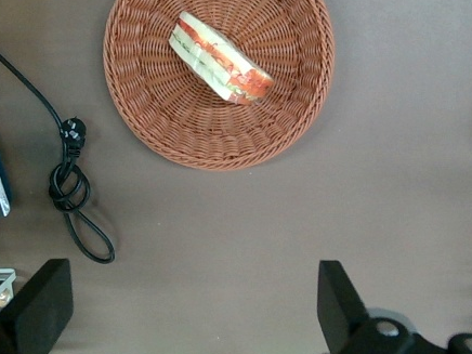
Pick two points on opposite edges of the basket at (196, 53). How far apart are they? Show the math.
Real span ~ 29.2 cm
Edges: (104, 53), (333, 53)
Span in the image = 333 - 104 = 229 px
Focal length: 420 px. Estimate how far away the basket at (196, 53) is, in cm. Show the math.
Depth = focal length * real span / span in the image = 420 * 29.2 / 229 = 53.6 cm
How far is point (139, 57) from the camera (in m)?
0.577
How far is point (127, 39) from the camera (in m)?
0.555
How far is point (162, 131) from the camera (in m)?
0.575
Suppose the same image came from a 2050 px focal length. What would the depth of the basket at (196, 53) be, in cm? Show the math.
Depth = focal length * real span / span in the image = 2050 * 29.2 / 229 = 261.4 cm
